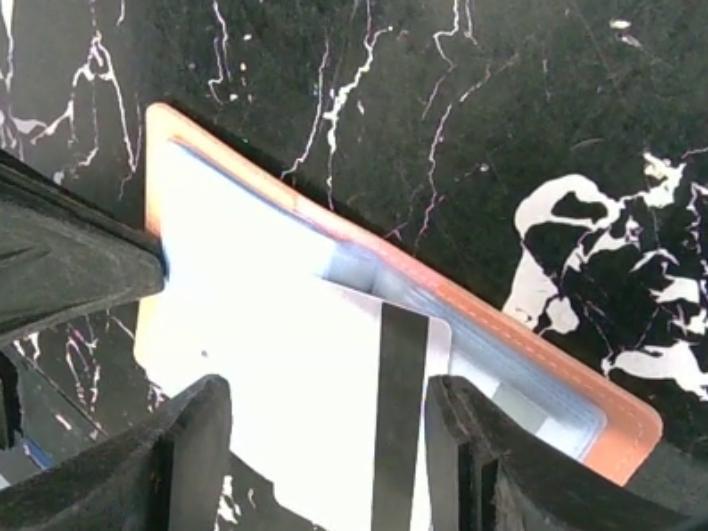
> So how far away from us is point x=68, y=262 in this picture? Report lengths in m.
It's 0.205 m away.
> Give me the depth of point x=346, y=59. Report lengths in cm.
Estimated at 16.1 cm.
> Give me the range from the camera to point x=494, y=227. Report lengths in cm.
That's 15.3 cm.
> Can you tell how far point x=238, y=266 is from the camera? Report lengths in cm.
About 19.7 cm.
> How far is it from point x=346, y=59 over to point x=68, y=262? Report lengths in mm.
Roughly 103 mm.
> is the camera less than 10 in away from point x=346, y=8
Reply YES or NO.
YES
